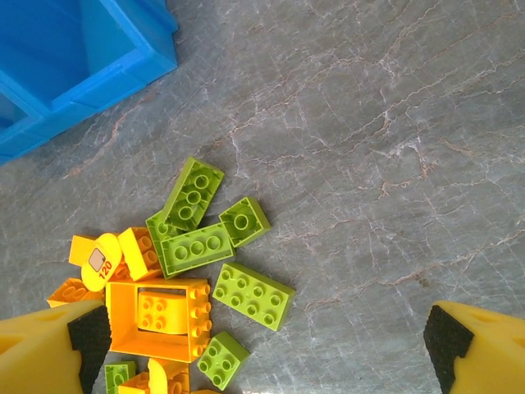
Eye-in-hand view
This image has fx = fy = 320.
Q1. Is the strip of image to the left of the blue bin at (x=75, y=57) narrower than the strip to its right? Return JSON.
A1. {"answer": "yes"}

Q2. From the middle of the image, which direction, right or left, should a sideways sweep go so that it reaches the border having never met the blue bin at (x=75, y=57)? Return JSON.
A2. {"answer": "right"}

